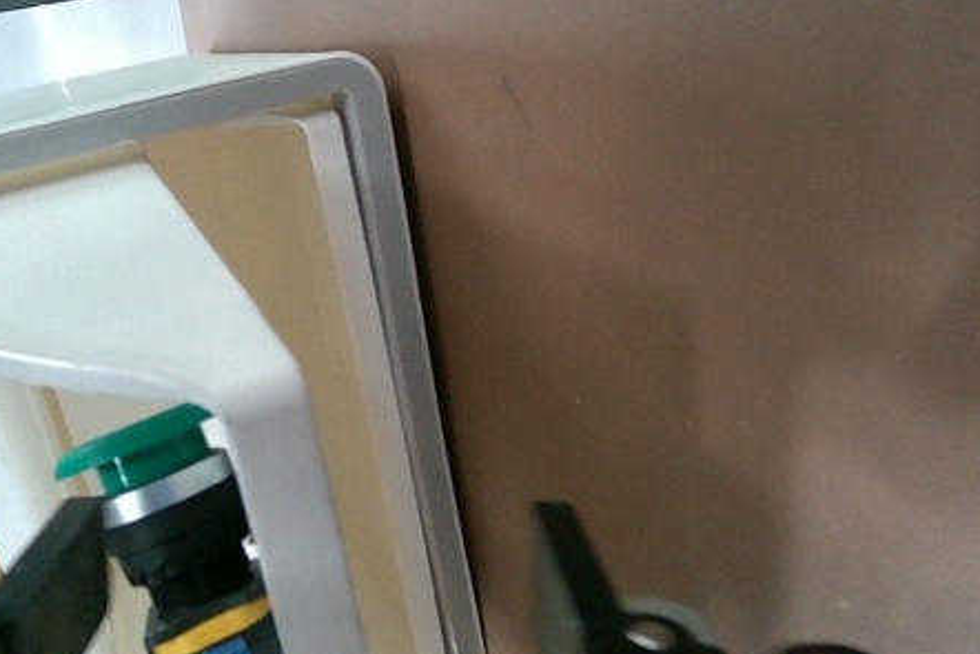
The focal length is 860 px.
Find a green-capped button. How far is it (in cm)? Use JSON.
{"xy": [158, 446], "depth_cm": 18.1}
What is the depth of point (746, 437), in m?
0.161
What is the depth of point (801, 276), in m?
0.138
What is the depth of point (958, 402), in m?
0.116
